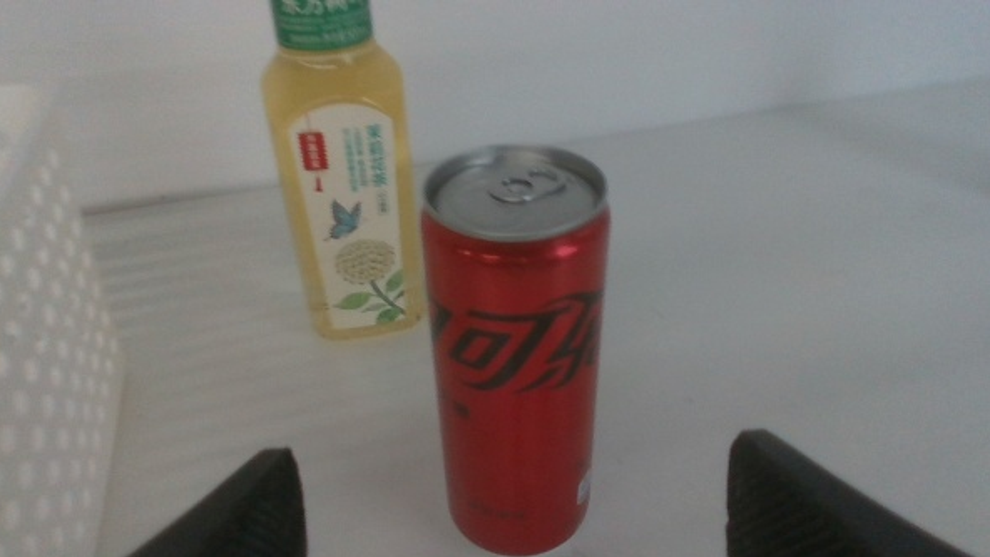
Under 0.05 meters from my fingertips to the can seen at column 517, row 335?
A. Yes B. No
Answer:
B.
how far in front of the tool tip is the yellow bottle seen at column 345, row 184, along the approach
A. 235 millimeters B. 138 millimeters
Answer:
A.
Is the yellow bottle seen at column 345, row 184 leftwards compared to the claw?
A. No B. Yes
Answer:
B.
